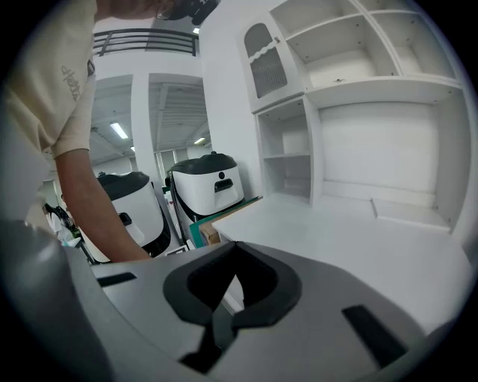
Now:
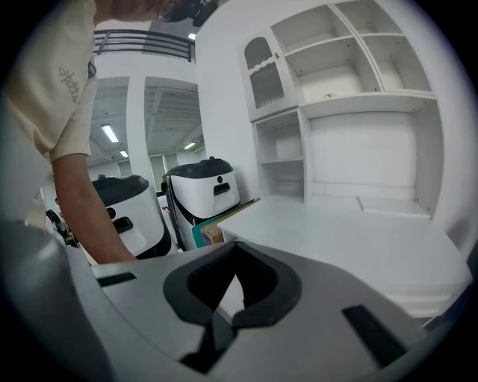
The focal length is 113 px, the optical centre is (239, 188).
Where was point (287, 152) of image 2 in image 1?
[294, 146]
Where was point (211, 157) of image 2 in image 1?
[213, 152]
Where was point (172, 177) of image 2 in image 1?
[174, 172]
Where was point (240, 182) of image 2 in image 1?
[245, 178]
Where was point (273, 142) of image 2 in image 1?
[279, 136]
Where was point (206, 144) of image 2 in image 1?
[212, 139]
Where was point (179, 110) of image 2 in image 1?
[187, 105]
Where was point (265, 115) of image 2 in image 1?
[267, 104]
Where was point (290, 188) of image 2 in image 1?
[298, 186]
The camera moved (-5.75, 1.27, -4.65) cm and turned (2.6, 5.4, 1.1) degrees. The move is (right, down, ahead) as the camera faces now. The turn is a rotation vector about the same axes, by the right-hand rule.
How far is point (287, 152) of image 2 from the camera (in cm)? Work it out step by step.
Same point in image 1: (294, 146)
Lens distortion: small
With the camera's turn undone = (294, 146) rotated by (-2.6, -5.4, -1.1) degrees = (280, 152)
Disparity in x = 280 - 287 = -7 px, too small to triangulate
Depth ≈ 77.5 cm
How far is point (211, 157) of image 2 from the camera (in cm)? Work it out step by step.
Same point in image 1: (213, 152)
Lens distortion: small
With the camera's turn undone = (213, 152) rotated by (-2.6, -5.4, -1.1) degrees = (201, 157)
Disparity in x = 201 - 211 = -10 px
Pixels from centre = 201 - 239 = -38 px
Depth = (focal length × move right - pixels from centre × move ahead) / disparity = (113 × (-5.75) - (-38) × (-4.65)) / (-10) = (-649.75 - 176.7) / (-10) = -826.45 / (-10) = 82.6 cm
